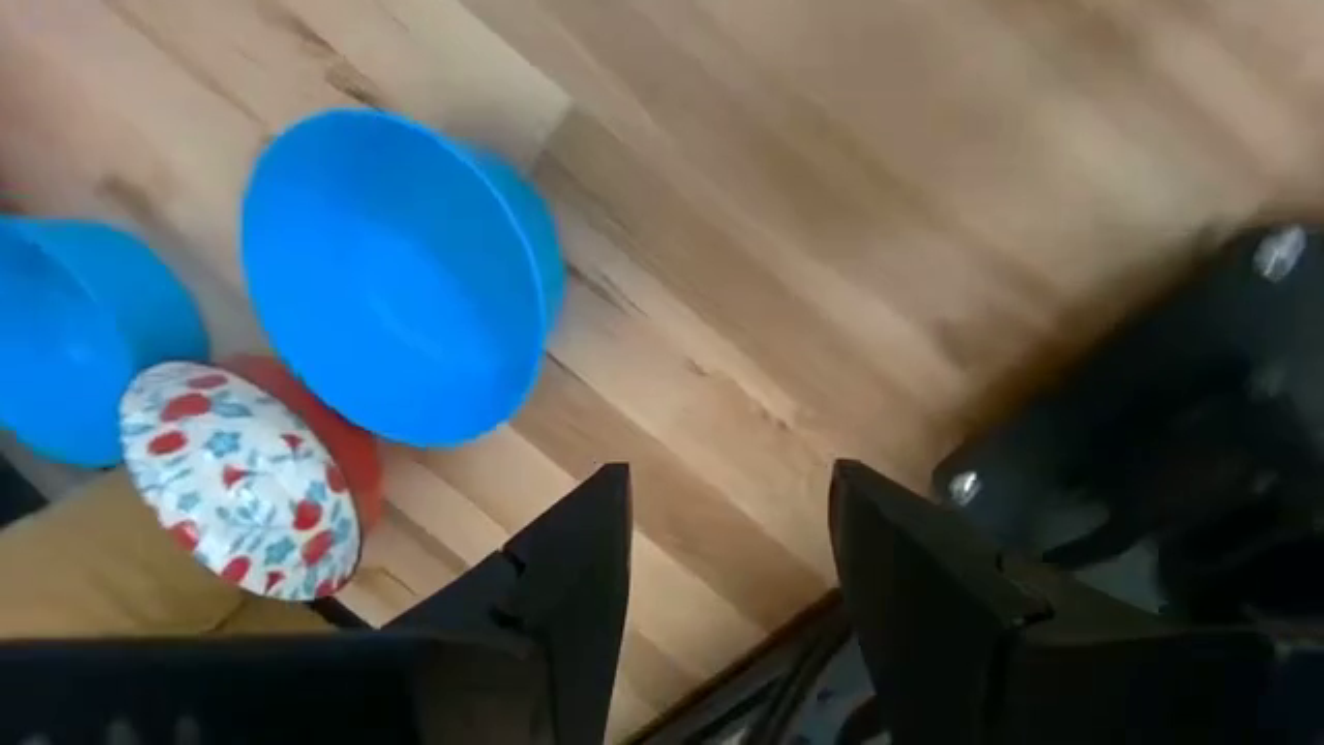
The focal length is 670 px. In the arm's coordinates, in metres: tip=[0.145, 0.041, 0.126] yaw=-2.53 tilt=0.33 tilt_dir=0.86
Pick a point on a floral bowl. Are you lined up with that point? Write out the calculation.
Floral bowl: pixel (236, 481)
Where the gripper would land: (830, 263)
Gap right in the picture: about -0.214 m
Gap up in the picture: about -0.088 m
Picture right, in the arm's axes = (cos(yaw), sin(yaw)) = (cos(-2.53), sin(-2.53)) = (-0.819, -0.574)
Picture up, in the arm's axes = (-sin(yaw), cos(yaw)) = (0.574, -0.819)
Move = gap right * picture right + gap up * picture up = -0.214 * (-0.819, -0.574) + (-0.088) * (0.574, -0.819) = (0.125, 0.195) m
Target = tip + move = (0.145, 0.041) + (0.125, 0.195) = (0.270, 0.236) m
Distance to move = sqrt(0.125^2 + 0.195^2) = 0.232 m
Lined up (within 0.02 m)? 0.232 >= 0.02, so no
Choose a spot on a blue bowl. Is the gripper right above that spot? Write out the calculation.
Blue bowl: pixel (404, 270)
Where the gripper would land: (830, 263)
Gap right in the picture: about -0.169 m
Gap up in the picture: about -0.015 m
Picture right, in the arm's axes = (cos(yaw), sin(yaw)) = (cos(-2.53), sin(-2.53)) = (-0.819, -0.574)
Picture up, in the arm's axes = (-sin(yaw), cos(yaw)) = (0.574, -0.819)
Move = gap right * picture right + gap up * picture up = -0.169 * (-0.819, -0.574) + (-0.015) * (0.574, -0.819) = (0.130, 0.109) m
Target = tip + move = (0.145, 0.041) + (0.130, 0.109) = (0.275, 0.150) m
Distance to move = sqrt(0.130^2 + 0.109^2) = 0.170 m
Lined up (within 0.02 m)? 0.170 >= 0.02, so no
